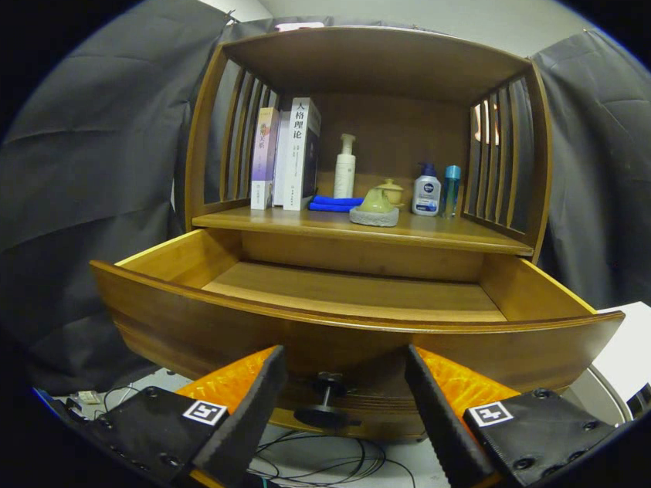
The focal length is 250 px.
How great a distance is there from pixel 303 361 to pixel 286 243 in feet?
1.091

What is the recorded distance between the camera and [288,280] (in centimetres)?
41.7

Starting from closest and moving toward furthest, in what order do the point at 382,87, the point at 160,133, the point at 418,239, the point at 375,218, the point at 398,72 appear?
1. the point at 418,239
2. the point at 375,218
3. the point at 398,72
4. the point at 382,87
5. the point at 160,133

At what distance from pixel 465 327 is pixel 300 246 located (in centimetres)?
36.0

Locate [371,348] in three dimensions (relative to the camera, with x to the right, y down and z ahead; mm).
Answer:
(26, 71, 136)

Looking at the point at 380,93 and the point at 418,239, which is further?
the point at 380,93

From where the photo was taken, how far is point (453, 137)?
21.99 inches

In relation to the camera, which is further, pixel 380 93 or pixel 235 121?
pixel 380 93

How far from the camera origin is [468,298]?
0.369 metres

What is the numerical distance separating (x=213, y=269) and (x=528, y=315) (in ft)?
1.586

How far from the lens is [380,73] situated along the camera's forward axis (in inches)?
16.81

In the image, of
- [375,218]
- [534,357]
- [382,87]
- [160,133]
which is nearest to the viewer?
[534,357]

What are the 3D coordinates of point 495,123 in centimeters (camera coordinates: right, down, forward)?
(35.7, -31.0, 39.7)

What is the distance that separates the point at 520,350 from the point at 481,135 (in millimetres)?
576

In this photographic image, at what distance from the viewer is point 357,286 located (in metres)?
0.410

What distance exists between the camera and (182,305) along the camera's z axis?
0.157m

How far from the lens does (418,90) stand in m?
0.493

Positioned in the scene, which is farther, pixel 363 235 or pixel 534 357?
pixel 363 235

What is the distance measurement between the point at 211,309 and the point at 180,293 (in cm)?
3.0

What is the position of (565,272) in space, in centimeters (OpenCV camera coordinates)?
(94.8, 12.0, 66.0)

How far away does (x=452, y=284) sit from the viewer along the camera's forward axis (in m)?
0.422

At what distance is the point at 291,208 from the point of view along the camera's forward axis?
0.480m

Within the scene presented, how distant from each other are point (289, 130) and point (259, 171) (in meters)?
0.106
